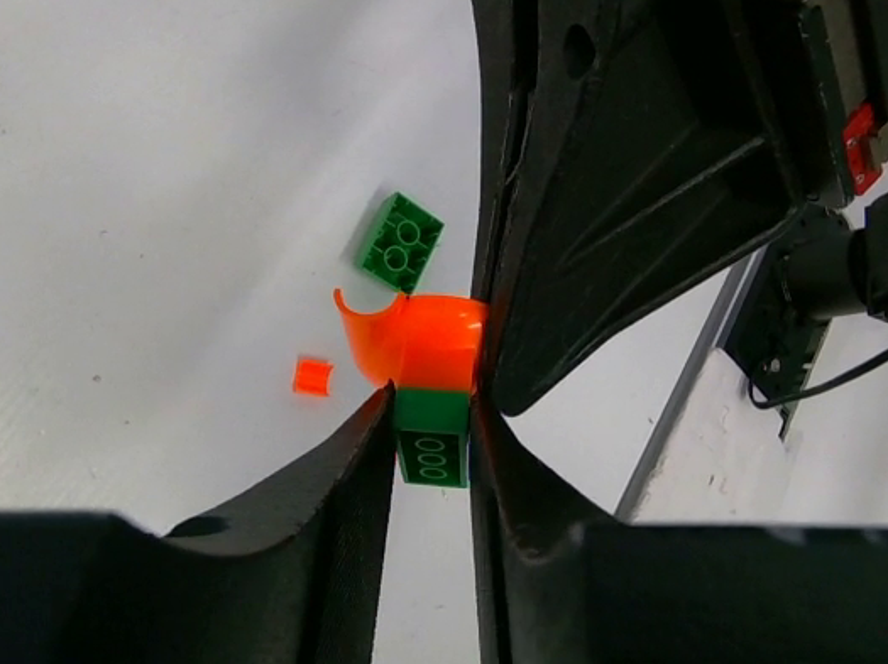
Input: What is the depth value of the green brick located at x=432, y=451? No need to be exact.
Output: I'd say 0.14m.
